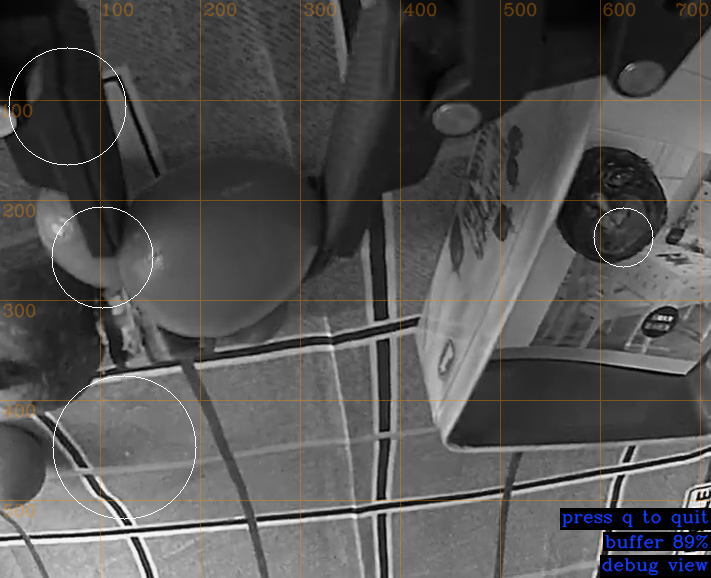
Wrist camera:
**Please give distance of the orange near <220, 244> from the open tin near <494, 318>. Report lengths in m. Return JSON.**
{"result_m": 0.091}

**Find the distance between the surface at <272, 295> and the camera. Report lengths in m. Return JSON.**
{"result_m": 0.120}

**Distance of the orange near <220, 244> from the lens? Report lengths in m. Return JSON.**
{"result_m": 0.112}

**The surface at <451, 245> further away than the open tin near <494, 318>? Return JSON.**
{"result": true}

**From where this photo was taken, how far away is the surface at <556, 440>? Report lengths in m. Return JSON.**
{"result_m": 0.235}

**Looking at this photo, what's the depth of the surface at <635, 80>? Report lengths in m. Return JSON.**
{"result_m": 0.077}

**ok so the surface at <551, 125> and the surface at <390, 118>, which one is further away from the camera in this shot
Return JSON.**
{"result": "surface at <551, 125>"}

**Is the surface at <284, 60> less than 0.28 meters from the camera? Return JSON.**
{"result": true}

